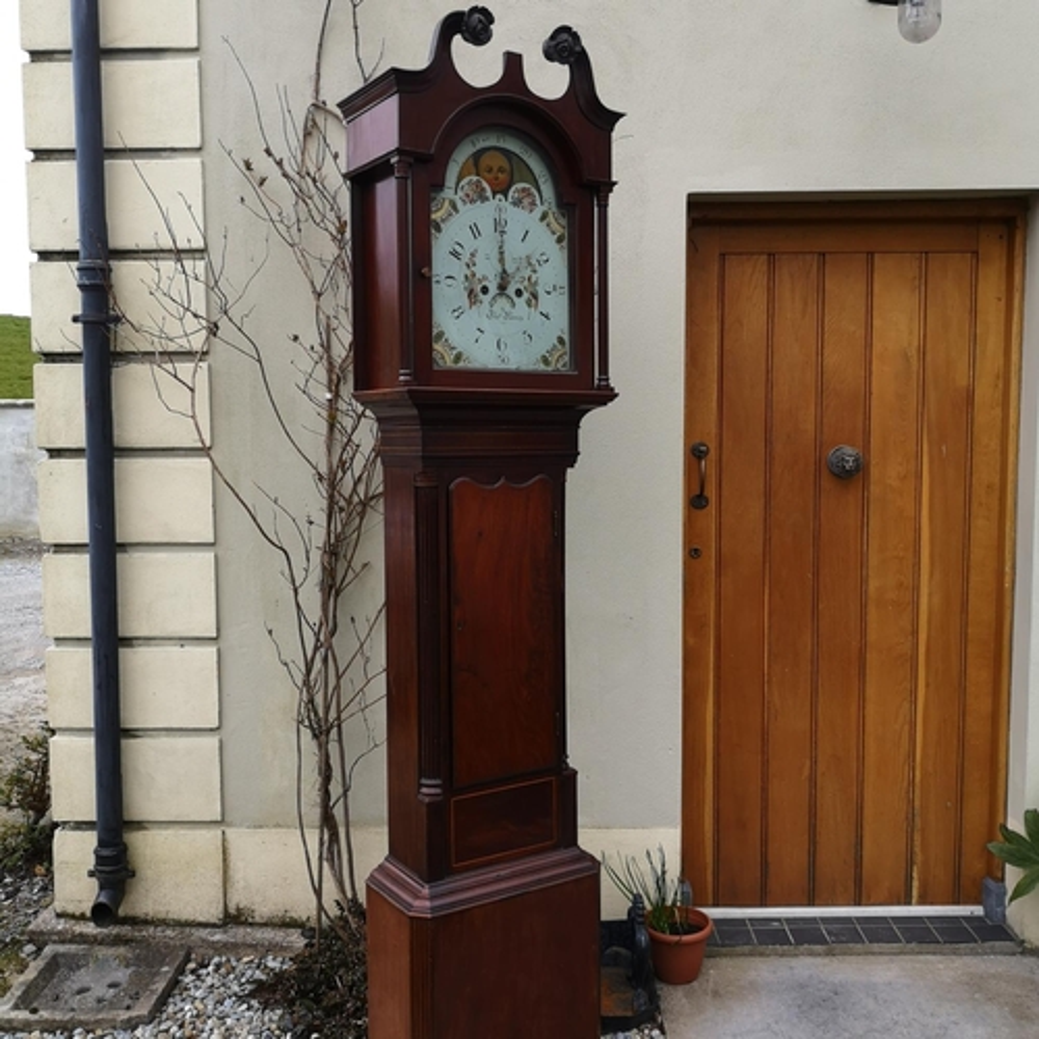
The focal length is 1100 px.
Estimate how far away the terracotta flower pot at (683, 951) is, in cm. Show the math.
Edges: (679, 906), (679, 985)
Physical size ≈ 22.4 cm
Apparent size = 985 − 906 = 79 px
Distance = focal length × physical size / apparent size = 1100 × 22.4 / 79 = 311.9 cm
